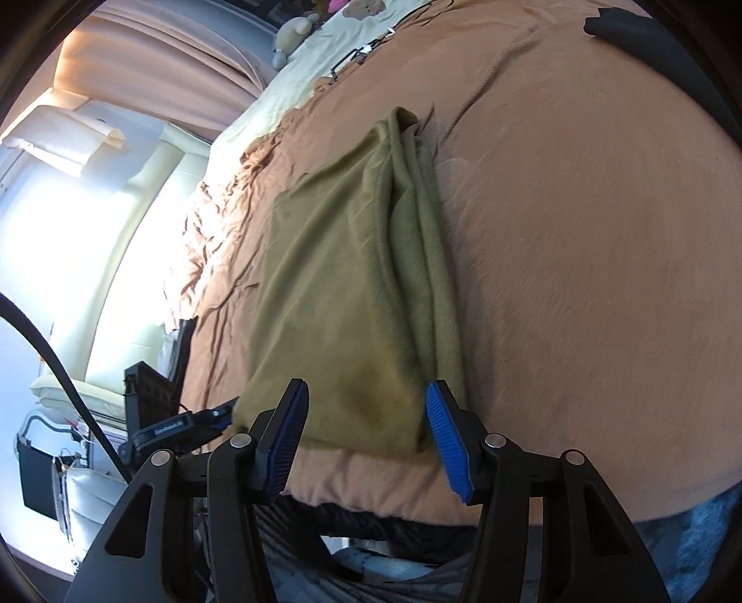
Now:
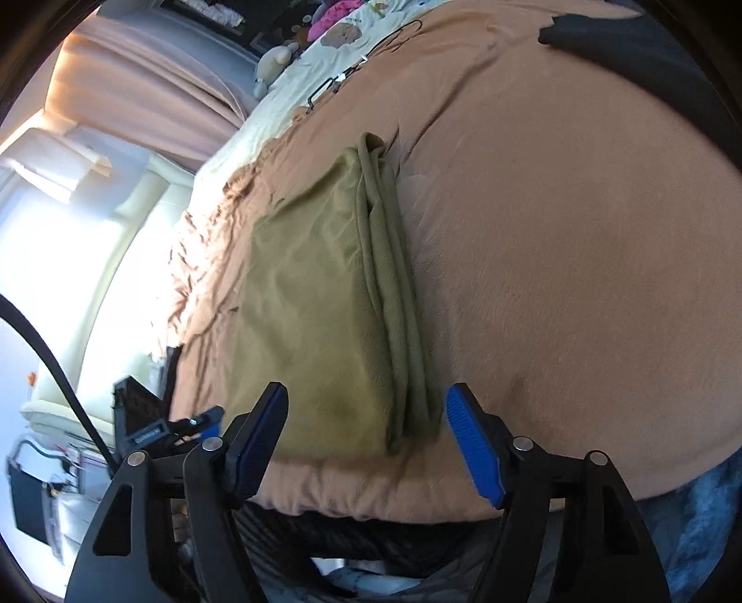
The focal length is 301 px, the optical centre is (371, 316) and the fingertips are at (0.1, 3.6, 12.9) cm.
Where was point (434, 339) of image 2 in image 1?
[477, 343]
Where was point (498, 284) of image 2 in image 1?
[548, 293]
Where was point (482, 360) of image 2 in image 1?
[527, 371]
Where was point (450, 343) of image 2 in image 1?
[494, 350]
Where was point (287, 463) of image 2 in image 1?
[307, 452]
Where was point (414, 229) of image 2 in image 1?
[457, 219]
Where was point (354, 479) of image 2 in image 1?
[382, 480]
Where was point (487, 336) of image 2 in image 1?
[533, 348]
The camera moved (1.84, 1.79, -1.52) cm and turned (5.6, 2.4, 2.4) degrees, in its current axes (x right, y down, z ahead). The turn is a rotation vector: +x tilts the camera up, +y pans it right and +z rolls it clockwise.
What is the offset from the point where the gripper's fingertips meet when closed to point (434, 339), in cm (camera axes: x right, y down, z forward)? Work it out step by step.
In image 1: (477, 343)
Lens distortion: too large to triangulate
Estimated depth: about 20.2 cm
Right of the camera = (x - centre x) * depth / focal length = (434 - 371) * 20.2 / 301 = 4.2 cm
Down from the camera = (y - centre y) * depth / focal length = (339 - 316) * 20.2 / 301 = 1.5 cm
From the fingertips = (right, down, depth) - fingertips = (4.2, 1.5, 20.2) - (0.1, 3.6, 12.9) = (4.1, -2.1, 7.3) cm
Would the fingertips close on that exact spot? no
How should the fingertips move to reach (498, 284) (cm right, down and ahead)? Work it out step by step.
In image 1: (548, 293)
Lens distortion: too large to triangulate
Estimated depth: about 18.3 cm
Right of the camera: about 8.3 cm
Down from the camera: about -2.1 cm
From the fingertips = (right, down, depth) - fingertips = (8.3, -2.1, 18.3) - (0.1, 3.6, 12.9) = (8.2, -5.7, 5.4) cm
Would the fingertips close on that exact spot? no
